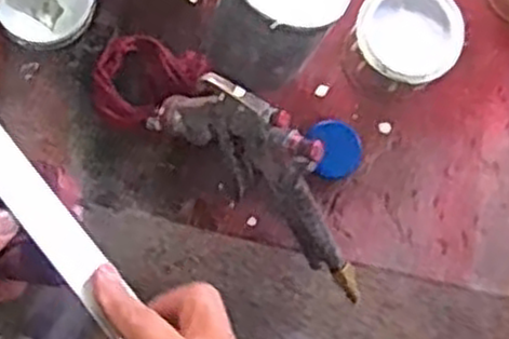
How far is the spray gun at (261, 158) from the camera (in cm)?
57.2
